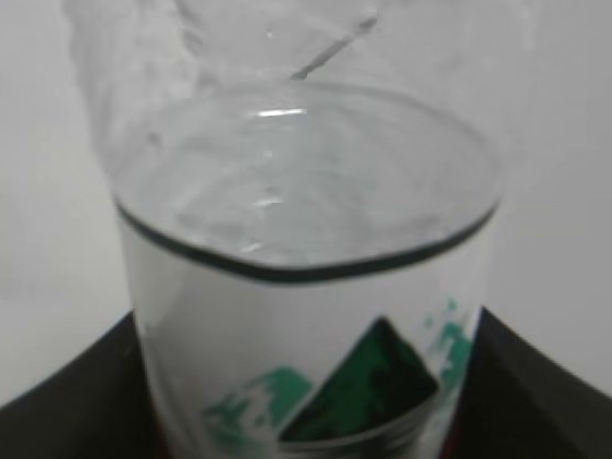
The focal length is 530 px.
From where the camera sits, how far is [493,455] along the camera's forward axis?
84 mm

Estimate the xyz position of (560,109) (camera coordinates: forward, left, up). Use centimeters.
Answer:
(30.4, -14.6, 6.9)

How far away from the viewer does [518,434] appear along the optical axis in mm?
74

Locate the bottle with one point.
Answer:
[307, 317]

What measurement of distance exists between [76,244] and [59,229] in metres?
0.011

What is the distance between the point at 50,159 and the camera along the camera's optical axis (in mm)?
278

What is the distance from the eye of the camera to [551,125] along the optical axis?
304 mm

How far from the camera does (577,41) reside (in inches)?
12.11

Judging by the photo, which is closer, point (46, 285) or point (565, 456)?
point (565, 456)

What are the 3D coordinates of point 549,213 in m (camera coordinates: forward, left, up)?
(0.295, -0.134, 0.009)

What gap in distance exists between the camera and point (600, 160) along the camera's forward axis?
292mm

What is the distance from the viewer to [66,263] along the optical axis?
0.253 metres

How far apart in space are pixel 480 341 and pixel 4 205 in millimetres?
228

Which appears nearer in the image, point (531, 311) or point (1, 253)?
point (1, 253)

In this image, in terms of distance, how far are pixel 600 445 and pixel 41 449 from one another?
0.064 m

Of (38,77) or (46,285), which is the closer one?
(46,285)

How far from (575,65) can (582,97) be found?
0.020 meters

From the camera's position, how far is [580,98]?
0.301 m
